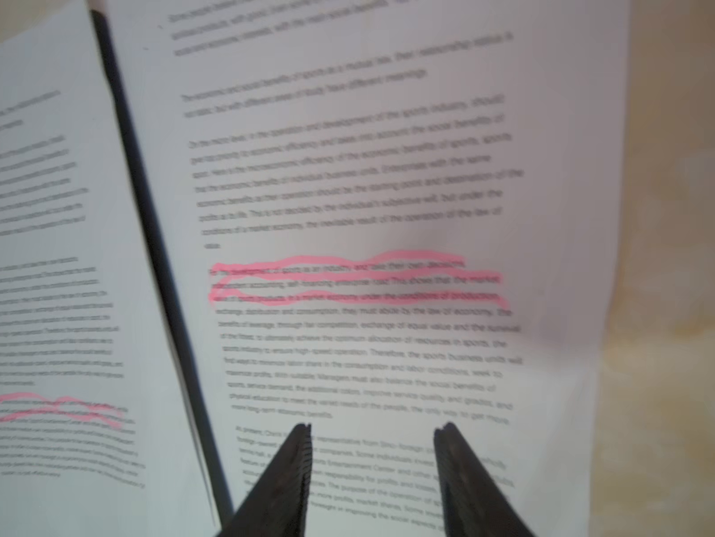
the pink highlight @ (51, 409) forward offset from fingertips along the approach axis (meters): 0.077
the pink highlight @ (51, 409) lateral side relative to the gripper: left
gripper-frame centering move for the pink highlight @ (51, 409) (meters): 0.209 to the left, then 0.078 down
